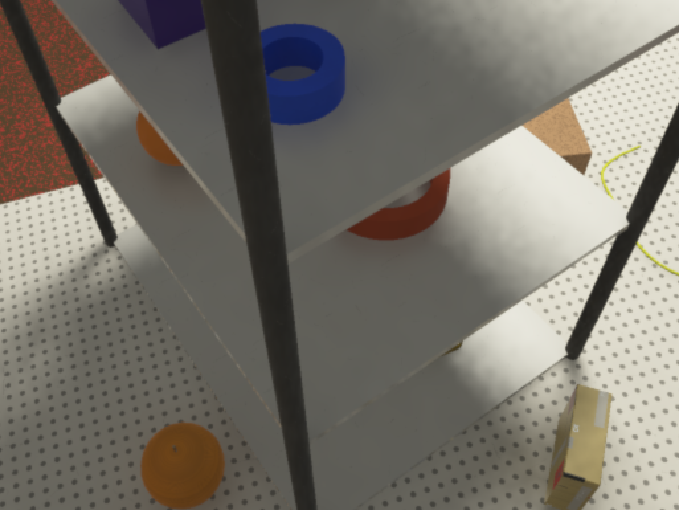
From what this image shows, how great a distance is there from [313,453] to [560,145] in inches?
16.41

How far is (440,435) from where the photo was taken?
28.63 inches

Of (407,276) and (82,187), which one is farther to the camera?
(82,187)

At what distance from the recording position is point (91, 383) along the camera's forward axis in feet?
2.52

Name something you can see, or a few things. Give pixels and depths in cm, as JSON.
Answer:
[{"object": "box", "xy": [579, 449], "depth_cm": 64.5}]

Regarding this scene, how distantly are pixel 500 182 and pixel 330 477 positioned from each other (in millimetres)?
304

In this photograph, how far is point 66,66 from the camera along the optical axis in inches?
95.92

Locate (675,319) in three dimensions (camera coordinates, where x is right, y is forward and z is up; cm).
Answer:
(33.9, 80.3, -6.5)

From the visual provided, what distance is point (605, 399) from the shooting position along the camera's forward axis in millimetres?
669

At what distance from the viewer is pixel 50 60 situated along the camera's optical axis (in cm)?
245.6

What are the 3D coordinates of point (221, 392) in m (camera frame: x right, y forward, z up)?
(-0.115, 0.753, -0.134)

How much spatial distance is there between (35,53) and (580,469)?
1.852 ft

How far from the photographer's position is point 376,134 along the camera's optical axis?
1.211 ft

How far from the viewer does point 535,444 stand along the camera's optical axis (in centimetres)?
72.9

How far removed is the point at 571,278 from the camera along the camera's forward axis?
832mm

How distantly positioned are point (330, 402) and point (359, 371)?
30 mm
